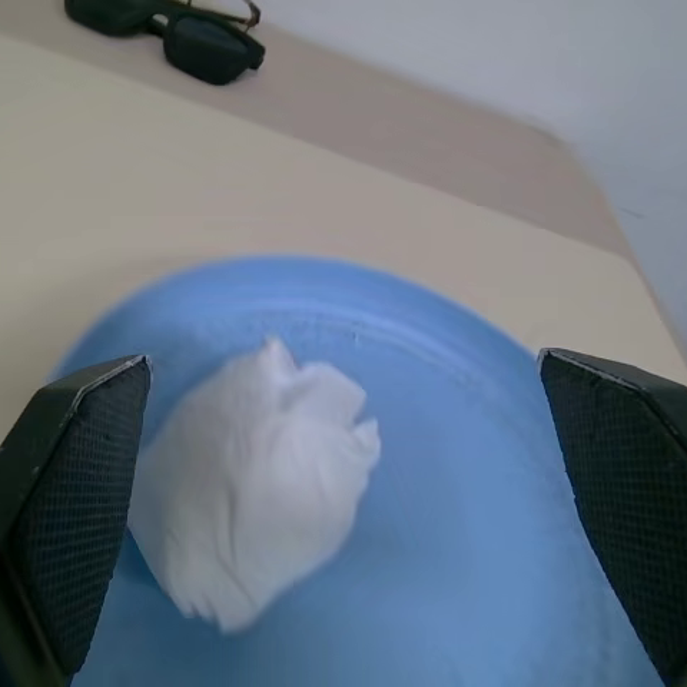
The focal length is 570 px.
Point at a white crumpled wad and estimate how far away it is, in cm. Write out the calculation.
Location: (258, 493)
Opposite edges: (185, 395), (323, 563)
Apparent size = √((323 - 185)² + (563 - 395)²) = 217 px
Real size ≈ 6.6 cm
Depth = focal length × real size / apparent size = 570 × 6.6 / 217 = 17.3 cm
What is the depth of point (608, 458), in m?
0.079
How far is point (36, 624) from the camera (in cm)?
6.2
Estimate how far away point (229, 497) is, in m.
0.156
